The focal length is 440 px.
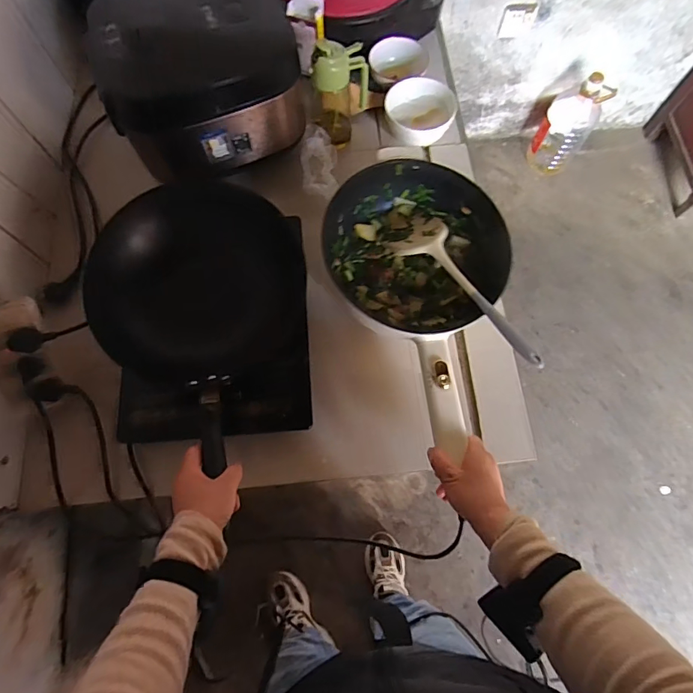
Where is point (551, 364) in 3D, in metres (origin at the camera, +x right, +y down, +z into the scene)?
(0.648, 0.056, 1.391)

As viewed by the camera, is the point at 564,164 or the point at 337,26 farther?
the point at 564,164

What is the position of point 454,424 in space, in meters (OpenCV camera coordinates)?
(0.142, 0.102, 0.576)

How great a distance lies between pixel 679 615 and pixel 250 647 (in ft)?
3.799

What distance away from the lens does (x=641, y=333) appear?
1.422 meters

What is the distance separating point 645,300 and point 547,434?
24.21 inches

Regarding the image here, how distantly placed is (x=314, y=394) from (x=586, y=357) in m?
1.077

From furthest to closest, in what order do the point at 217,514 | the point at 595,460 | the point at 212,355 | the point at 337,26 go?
the point at 595,460, the point at 337,26, the point at 212,355, the point at 217,514

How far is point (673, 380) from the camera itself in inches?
54.43

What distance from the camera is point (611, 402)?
1330 millimetres

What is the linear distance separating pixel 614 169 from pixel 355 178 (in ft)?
4.604

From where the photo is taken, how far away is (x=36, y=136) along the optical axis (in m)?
0.761

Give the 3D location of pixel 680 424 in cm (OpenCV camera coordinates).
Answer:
(100.9, 23.7, 133.2)

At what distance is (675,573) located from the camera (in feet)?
4.001

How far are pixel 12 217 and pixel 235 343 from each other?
405mm

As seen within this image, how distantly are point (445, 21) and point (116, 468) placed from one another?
54.62 inches

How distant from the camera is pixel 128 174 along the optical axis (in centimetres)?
79.5

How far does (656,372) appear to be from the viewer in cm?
139.6

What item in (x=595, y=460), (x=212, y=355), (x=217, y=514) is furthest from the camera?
(x=595, y=460)

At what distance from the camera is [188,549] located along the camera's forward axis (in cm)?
44.3

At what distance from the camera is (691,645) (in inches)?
45.91

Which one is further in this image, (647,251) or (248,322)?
(647,251)

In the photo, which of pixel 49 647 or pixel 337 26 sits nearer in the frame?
pixel 49 647
